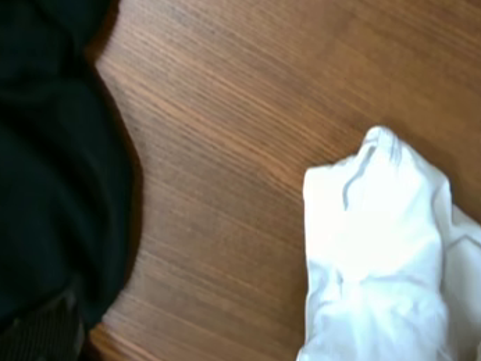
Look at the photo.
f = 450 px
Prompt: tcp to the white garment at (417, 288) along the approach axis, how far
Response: ~9.8 centimetres

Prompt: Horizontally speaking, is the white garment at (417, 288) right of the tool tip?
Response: yes

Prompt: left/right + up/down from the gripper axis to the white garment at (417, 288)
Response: 5.7 centimetres to the right, then 8.5 centimetres down

